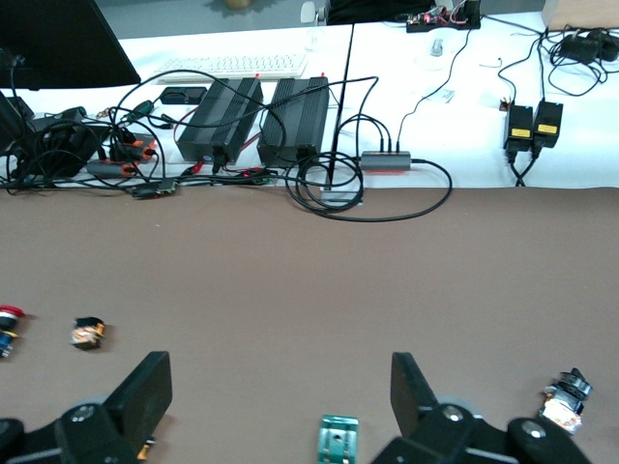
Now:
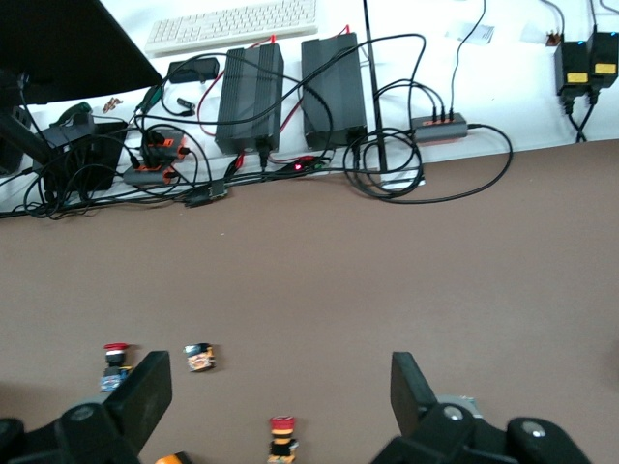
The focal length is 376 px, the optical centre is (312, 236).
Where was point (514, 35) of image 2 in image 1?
[471, 99]
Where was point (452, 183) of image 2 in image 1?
[388, 207]
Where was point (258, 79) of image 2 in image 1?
[232, 102]
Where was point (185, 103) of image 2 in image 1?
[166, 118]
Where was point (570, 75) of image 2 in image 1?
[514, 130]
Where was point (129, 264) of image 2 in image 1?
[61, 240]
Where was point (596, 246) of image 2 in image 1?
[523, 280]
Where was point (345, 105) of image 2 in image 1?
[301, 128]
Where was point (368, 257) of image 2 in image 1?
[290, 263]
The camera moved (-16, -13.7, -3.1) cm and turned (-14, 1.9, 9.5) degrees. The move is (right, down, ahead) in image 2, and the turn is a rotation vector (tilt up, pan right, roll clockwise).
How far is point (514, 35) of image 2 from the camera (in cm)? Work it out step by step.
Match in image 1: (471, 99)
Lens distortion: small
With the camera's turn undone = (471, 99) rotated by (14, -1.9, -9.5) degrees = (442, -43)
Shift in y = -43 - 35 = -78 px
Pixels from centre = -43 - 236 = -279 px
Depth = (focal length * move down - pixels from centre * move ahead) / shift = (376 * (-13.7) - (-279) * (-3.1)) / (-78) = (-5151.2 - 864.9) / (-78) = -6016.1 / (-78) = 77.1 cm
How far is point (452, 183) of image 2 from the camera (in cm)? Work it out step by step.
Match in image 1: (388, 207)
Lens distortion: small
With the camera's turn undone = (388, 207) rotated by (14, -1.9, -9.5) degrees = (365, 100)
Shift in x = 365 - 452 = -87 px
Pixels from centre = 365 - 312 = 53 px
Depth = (focal length * move right - pixels from centre * move ahead) / shift = (376 * (-16) - 53 * (-3.1)) / (-87) = (-6016 - (-164.3)) / (-87) = -5851.7 / (-87) = 67.3 cm
